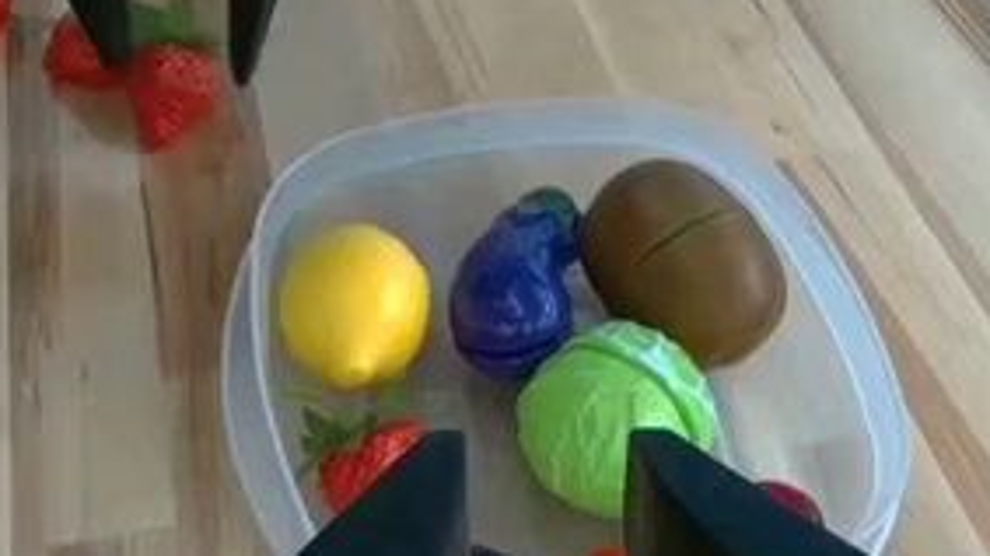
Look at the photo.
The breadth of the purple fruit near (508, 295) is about 0.031 m.
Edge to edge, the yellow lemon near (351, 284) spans 0.042 m.
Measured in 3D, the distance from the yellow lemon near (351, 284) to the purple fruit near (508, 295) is 0.044 m.
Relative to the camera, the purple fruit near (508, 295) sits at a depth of 0.317 m.
